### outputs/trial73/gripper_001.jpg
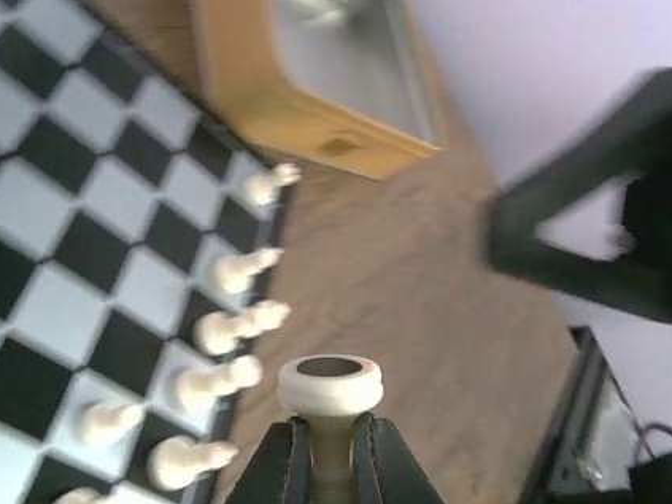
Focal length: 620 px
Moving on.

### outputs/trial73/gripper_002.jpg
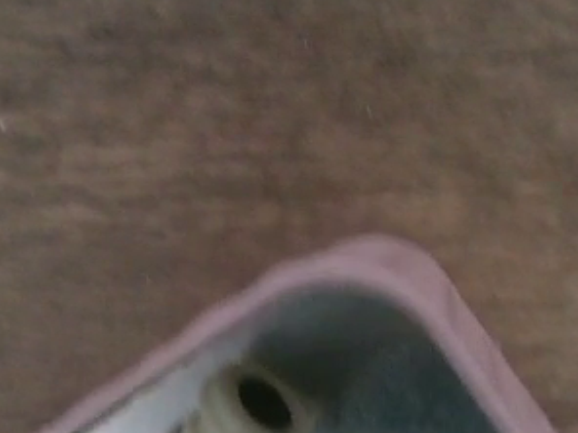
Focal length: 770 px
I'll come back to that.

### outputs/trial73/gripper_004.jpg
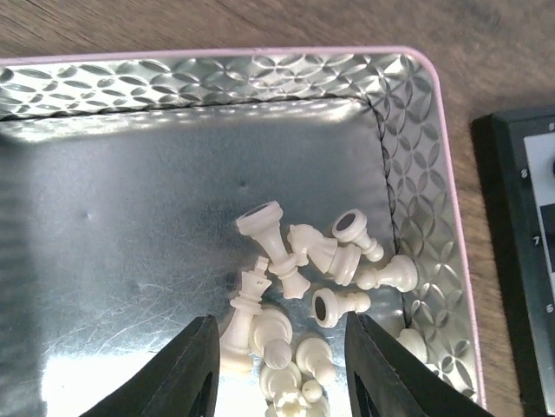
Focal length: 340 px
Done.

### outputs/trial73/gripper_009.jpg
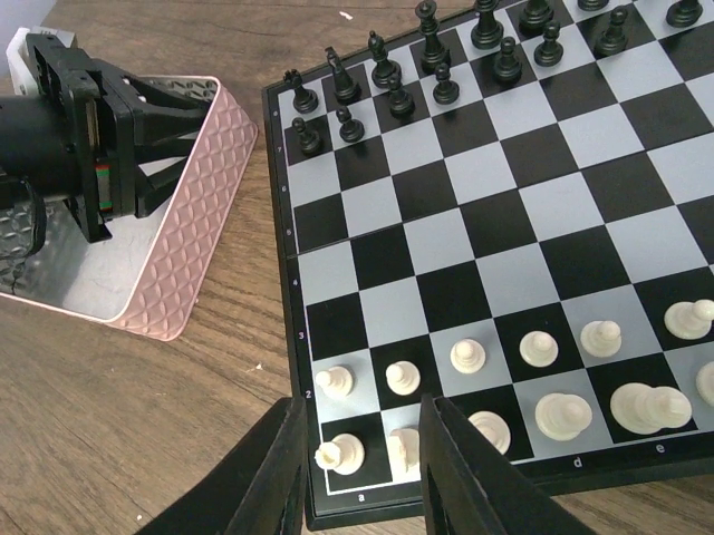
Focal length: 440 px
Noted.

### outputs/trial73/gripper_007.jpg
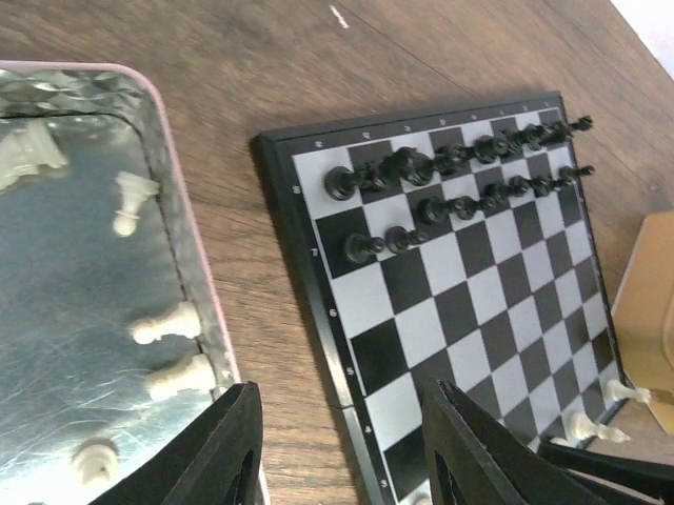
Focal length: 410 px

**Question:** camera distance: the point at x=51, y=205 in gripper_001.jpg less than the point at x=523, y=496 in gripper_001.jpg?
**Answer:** yes

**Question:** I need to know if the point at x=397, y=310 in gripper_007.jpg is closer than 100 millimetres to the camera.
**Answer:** no

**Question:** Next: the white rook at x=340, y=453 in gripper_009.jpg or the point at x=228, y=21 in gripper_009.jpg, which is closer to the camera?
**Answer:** the white rook at x=340, y=453 in gripper_009.jpg

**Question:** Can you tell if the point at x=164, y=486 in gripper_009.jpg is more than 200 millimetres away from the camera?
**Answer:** yes

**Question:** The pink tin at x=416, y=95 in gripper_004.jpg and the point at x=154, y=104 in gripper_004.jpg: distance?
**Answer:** 103 millimetres

